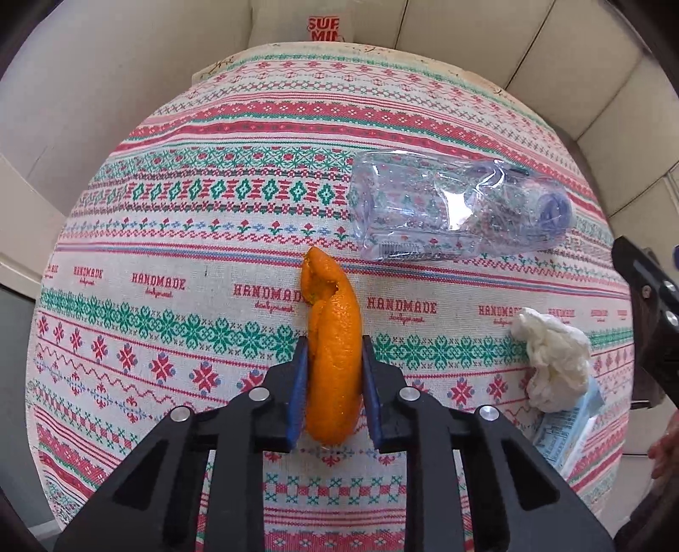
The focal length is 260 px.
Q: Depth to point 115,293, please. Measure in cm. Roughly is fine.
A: 12 cm
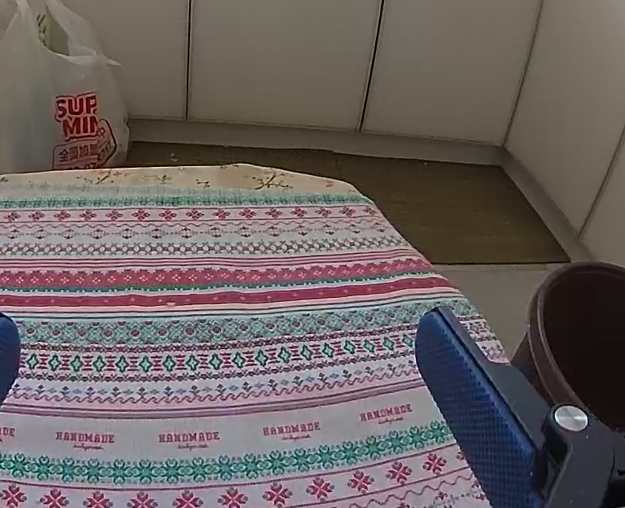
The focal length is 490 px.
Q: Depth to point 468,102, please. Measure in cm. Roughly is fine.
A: 110 cm
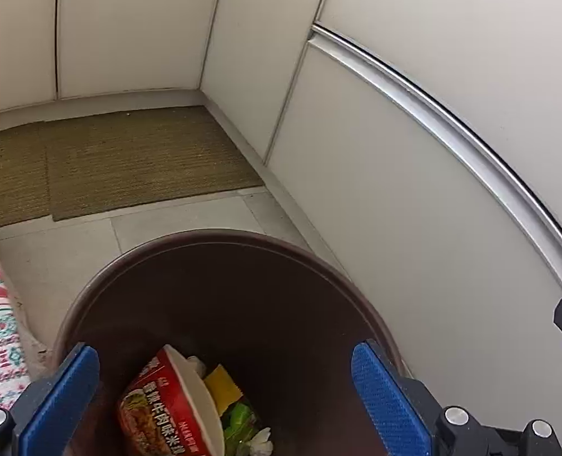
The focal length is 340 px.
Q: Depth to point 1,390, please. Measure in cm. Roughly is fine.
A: 15 cm
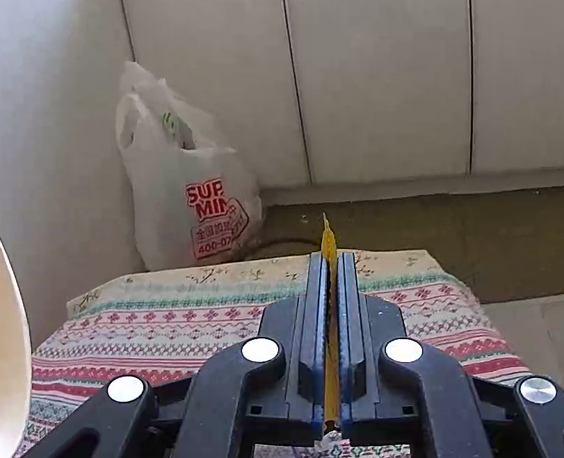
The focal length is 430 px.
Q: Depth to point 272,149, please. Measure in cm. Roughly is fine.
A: 103 cm
